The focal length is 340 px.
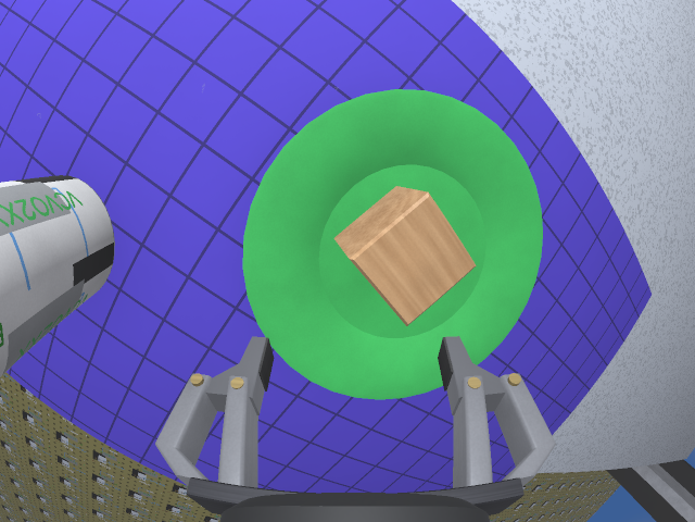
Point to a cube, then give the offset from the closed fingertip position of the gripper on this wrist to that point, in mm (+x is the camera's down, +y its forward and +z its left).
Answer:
(406,251), offset (-38, 16, -22)

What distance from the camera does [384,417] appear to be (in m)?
0.226

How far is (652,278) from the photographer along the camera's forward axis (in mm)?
261

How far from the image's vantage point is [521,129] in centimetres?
18.8

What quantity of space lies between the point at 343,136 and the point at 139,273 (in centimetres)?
13.4

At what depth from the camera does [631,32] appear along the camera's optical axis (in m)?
0.183

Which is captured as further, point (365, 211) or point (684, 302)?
point (684, 302)

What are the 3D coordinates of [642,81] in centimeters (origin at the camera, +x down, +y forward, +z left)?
(-16.6, 19.7, -27.2)

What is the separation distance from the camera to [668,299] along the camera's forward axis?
283 mm

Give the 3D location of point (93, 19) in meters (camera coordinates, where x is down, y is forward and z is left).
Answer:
(-0.138, 0.120, 0.145)

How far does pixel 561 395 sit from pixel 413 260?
0.257 m

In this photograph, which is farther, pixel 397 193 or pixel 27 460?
pixel 27 460

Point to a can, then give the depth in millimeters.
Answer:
(48, 257), 95 millimeters

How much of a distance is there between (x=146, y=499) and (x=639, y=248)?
6.486 feet

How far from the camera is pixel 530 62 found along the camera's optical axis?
0.177 meters

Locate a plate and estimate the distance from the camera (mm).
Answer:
(340, 188), 171 mm

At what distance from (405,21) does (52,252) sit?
20.7cm

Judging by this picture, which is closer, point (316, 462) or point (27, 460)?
point (316, 462)

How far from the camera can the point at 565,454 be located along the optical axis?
31.2 centimetres

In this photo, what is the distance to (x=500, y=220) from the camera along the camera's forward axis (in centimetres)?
19.2
